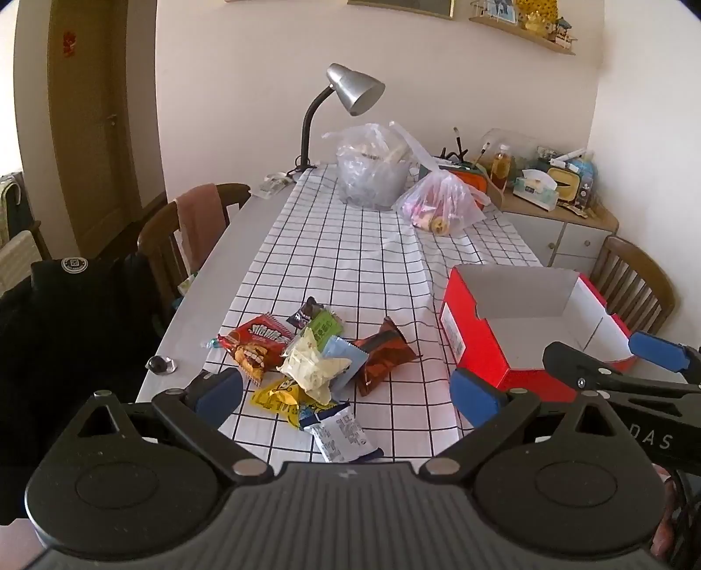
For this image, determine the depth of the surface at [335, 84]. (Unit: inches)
I'd estimate 32.2 in.
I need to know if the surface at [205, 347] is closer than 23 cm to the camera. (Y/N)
N
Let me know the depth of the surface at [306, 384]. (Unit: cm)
Roughly 36.5 cm.
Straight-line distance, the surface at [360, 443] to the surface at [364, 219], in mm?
Close to 616 mm.
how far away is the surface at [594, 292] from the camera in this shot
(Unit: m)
It's roughly 0.456 m from the lens.
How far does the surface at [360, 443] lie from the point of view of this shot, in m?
0.339 m.
